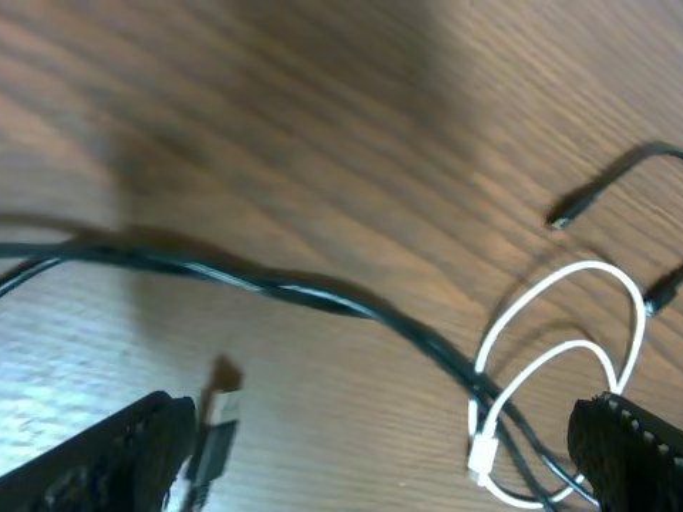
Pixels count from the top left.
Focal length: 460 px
1. Along the viewing direction, how far away is the surface at <498, 40>? [centimeters]
20.4 centimeters
2. how much behind the surface at <188, 371> is the surface at <524, 306>
[centimeters]
4.8 centimeters
3. Give the depth of the surface at <363, 202> relative to the camera. [centimeters]
19.0 centimeters
4. How far does the camera sit from the surface at <464, 280>? [centimeters]
20.9 centimeters
5. From the camera, how far is the surface at <0, 370>? [centimeters]
15.5 centimeters
6. is the camera less than 20 centimeters away from the surface at <170, 184>
Yes
